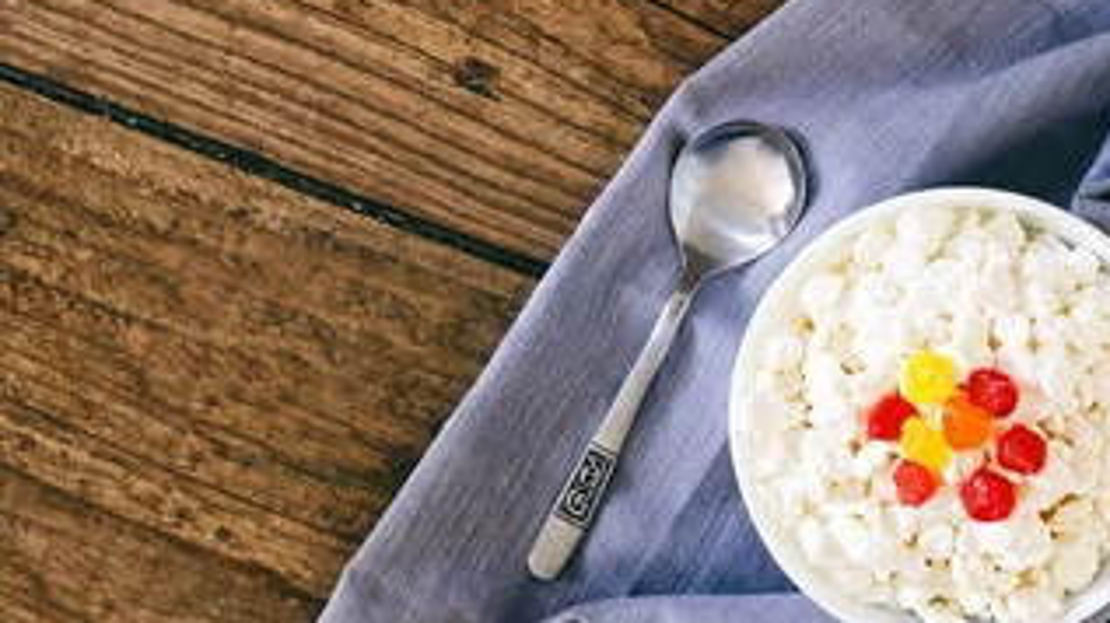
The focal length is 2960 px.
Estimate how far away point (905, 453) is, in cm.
67.8
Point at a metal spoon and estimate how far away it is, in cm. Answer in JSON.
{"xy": [712, 239], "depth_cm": 74.1}
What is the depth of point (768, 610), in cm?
72.3
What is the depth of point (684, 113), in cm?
74.0
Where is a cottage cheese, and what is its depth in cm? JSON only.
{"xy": [975, 327], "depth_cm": 68.5}
